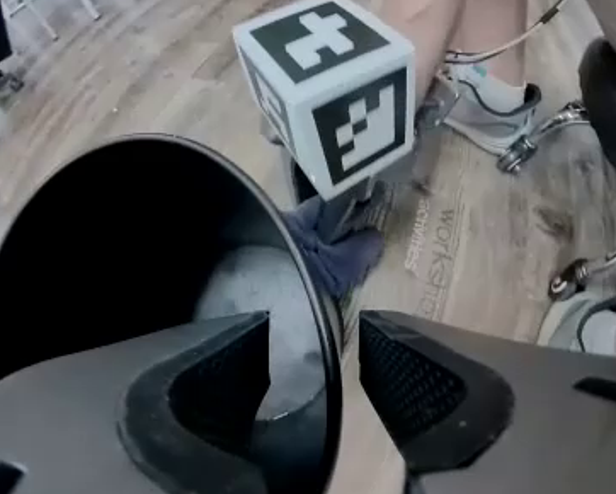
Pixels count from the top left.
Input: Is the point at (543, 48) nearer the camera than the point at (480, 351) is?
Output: no
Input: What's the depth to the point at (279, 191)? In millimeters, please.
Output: about 380 mm
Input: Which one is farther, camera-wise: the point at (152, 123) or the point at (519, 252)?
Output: the point at (152, 123)
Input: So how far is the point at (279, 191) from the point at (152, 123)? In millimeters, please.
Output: about 345 mm
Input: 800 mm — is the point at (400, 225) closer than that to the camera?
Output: yes
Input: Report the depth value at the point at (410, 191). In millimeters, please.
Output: about 354 mm
